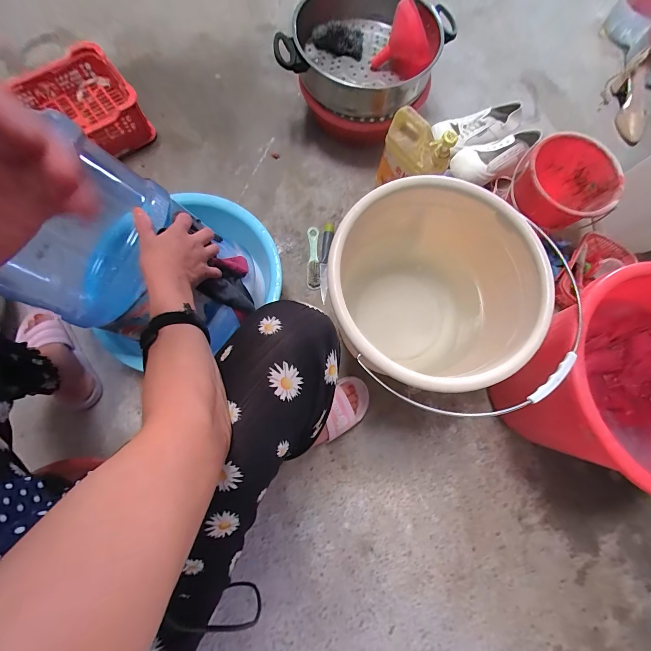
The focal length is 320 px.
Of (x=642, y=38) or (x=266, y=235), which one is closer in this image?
(x=266, y=235)

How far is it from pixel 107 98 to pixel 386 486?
1.174 meters

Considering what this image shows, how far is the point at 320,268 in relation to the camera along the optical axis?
0.764 metres

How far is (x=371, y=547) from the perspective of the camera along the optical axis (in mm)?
641

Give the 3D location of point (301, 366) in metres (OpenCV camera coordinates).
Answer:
(-0.021, 0.036, 0.279)

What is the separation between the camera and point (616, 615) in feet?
2.074

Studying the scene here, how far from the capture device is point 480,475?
0.681 m

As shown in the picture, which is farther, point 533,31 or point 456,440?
point 533,31

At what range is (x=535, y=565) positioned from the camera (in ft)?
2.126

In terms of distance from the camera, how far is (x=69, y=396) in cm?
64.2

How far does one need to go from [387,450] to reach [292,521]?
0.242m

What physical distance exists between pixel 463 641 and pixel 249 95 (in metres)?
1.354

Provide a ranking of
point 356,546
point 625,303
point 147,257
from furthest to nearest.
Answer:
point 356,546
point 625,303
point 147,257

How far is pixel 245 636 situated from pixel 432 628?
14.17 inches

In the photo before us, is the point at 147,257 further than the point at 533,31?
No

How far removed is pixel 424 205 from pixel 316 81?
0.417m

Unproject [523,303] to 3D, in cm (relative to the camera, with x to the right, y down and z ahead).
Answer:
(31.6, -3.6, 50.2)

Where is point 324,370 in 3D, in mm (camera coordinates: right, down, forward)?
(-1, 43, 304)

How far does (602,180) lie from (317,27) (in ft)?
2.491

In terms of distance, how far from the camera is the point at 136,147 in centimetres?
84.9

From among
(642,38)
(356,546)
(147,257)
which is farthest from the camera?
(642,38)

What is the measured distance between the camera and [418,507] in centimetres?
65.9

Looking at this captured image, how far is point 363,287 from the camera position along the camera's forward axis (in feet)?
2.331
